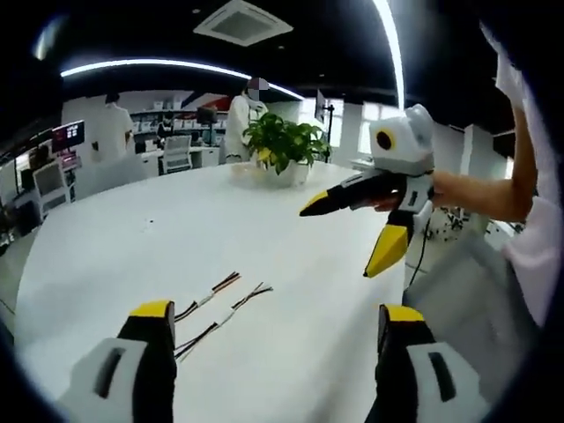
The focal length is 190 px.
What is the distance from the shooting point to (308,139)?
723mm

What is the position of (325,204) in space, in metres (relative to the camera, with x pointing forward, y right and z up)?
(0.205, 0.051, 0.016)

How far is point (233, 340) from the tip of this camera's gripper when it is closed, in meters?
0.132

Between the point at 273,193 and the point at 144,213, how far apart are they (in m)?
0.495

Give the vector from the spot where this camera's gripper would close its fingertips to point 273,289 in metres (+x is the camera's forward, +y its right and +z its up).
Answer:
(0.160, -0.008, -0.063)

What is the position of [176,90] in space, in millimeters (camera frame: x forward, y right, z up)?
(4345, -3443, 4269)

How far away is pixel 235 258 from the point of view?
34.5cm

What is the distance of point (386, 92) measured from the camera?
3596mm

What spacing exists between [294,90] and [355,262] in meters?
6.731

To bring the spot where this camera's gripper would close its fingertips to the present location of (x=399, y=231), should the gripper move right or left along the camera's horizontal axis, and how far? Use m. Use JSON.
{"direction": "right", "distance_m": 0.097}

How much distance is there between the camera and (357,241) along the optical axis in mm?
452

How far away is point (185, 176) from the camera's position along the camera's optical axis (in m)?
0.931

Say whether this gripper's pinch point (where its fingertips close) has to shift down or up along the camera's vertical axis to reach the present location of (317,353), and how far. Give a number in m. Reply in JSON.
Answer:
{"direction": "down", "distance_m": 0.115}

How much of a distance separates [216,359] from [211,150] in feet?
12.378

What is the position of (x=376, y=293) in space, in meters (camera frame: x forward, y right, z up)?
(0.282, 0.173, -0.133)

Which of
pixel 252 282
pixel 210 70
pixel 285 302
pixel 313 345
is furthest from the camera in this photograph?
pixel 210 70

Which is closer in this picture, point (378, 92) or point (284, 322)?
point (284, 322)

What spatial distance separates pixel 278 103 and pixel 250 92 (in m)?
5.631

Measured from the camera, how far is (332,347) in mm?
189

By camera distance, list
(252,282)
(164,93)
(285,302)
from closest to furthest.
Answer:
(285,302) < (252,282) < (164,93)

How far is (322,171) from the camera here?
142.4 centimetres

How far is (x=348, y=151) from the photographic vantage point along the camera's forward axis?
17.760 feet

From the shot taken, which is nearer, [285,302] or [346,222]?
[285,302]

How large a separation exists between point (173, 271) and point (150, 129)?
20.324 feet

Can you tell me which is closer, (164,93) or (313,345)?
(313,345)

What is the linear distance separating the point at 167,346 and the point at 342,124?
6.496m

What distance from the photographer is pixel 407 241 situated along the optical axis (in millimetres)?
123
